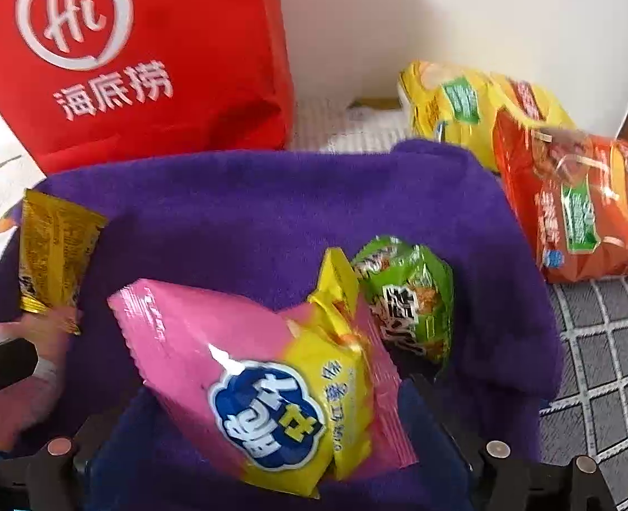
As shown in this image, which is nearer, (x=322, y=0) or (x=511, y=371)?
(x=511, y=371)

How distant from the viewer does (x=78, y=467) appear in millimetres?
52

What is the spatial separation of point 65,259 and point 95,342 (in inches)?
2.15

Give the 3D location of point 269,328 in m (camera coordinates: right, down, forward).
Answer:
(-0.014, 0.023, 0.105)

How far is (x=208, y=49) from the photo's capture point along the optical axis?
0.17 metres

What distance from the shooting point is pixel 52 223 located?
164 millimetres

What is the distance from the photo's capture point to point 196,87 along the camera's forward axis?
0.616 feet

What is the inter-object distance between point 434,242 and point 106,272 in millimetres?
206

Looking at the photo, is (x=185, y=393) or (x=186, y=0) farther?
(x=186, y=0)

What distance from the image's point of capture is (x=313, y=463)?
0.10 meters

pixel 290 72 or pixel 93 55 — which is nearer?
pixel 93 55

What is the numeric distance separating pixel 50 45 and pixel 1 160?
31.8 cm

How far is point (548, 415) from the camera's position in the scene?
140mm

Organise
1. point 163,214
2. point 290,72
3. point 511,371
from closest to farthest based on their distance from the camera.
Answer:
point 511,371 → point 163,214 → point 290,72

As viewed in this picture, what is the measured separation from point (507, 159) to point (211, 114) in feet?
0.63

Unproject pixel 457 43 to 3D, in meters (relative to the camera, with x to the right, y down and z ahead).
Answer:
(0.145, -0.208, 0.272)

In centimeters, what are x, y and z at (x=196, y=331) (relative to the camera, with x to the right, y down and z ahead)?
(-3.7, 2.3, 10.1)

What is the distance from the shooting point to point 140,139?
0.710 ft

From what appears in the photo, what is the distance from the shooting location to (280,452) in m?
0.10

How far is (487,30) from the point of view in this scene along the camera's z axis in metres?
0.26

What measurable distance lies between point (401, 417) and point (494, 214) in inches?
4.86

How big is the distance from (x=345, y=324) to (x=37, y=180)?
1.207 feet

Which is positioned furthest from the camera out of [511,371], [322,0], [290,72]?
[290,72]
